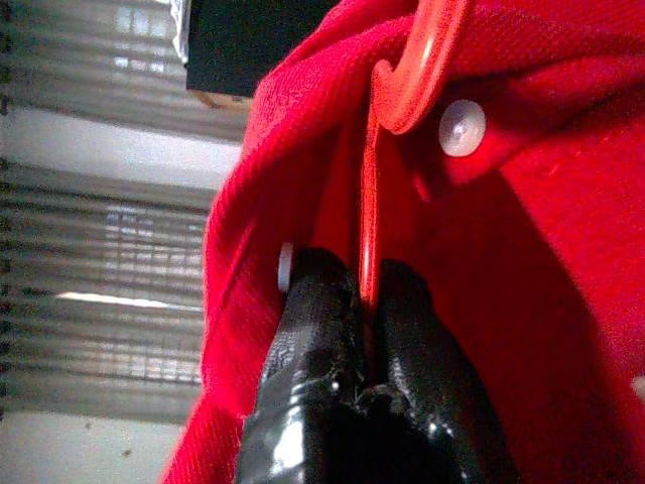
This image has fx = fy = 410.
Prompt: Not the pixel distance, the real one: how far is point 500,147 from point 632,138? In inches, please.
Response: They're about 1.2 inches apart.

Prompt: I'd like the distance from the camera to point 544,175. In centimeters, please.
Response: Around 10.5 centimeters.

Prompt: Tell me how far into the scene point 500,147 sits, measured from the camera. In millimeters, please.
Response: About 102 millimeters.

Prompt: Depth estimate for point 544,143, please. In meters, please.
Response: I'd estimate 0.103 meters.

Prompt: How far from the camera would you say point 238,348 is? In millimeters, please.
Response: It's about 88 millimeters away.

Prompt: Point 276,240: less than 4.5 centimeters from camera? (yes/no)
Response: no

